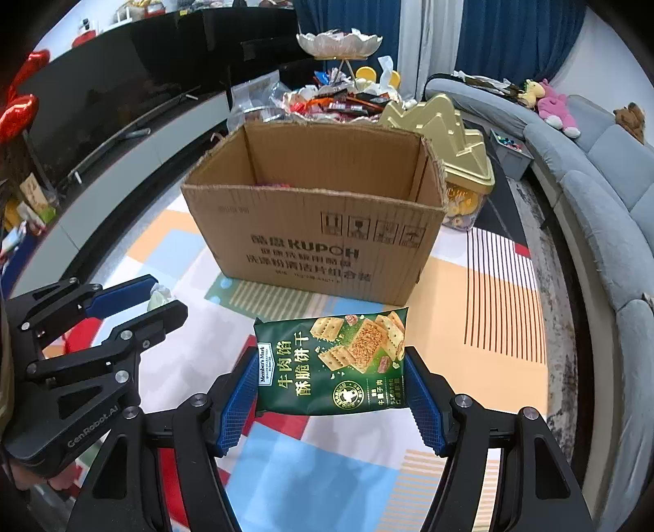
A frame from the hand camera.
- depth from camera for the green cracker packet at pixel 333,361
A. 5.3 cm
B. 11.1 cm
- B
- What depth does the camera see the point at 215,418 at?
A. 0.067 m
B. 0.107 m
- A
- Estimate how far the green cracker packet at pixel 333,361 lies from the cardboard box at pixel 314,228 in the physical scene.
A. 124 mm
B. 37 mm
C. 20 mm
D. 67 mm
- A
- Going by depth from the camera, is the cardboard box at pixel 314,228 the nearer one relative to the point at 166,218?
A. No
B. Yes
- B
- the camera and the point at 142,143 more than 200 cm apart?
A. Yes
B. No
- B
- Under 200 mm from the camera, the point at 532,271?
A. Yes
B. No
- B
